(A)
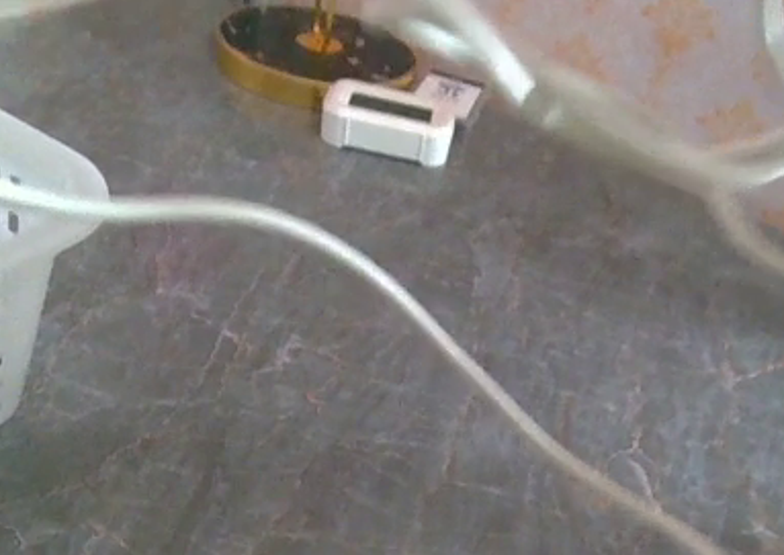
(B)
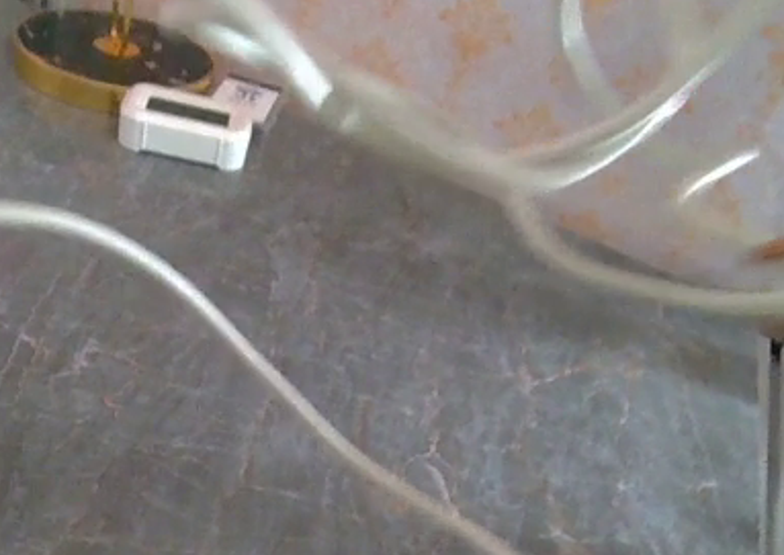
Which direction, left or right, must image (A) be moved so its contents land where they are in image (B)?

left

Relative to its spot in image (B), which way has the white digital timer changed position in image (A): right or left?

right

